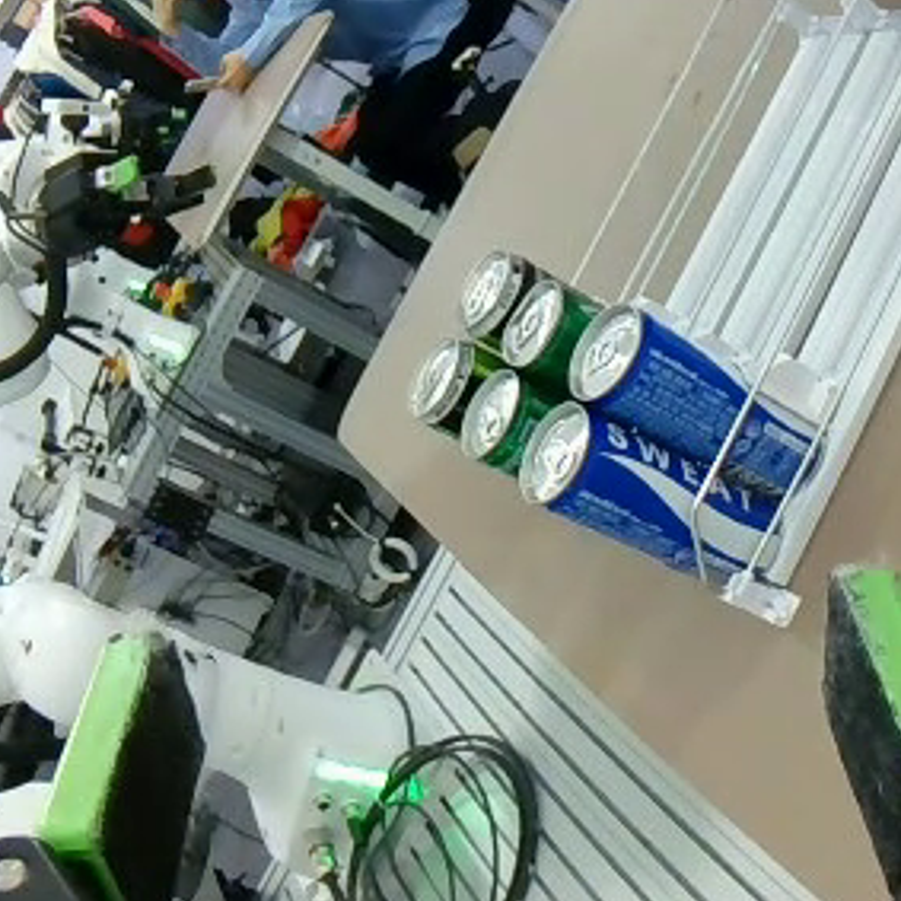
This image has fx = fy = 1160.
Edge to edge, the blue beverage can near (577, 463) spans 2.0 inches.
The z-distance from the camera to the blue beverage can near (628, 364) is 20.9 inches.
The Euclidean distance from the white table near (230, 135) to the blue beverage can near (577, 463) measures 92.4 inches.
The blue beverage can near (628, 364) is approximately 2.0 inches in width.
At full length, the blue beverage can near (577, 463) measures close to 5.0 inches.
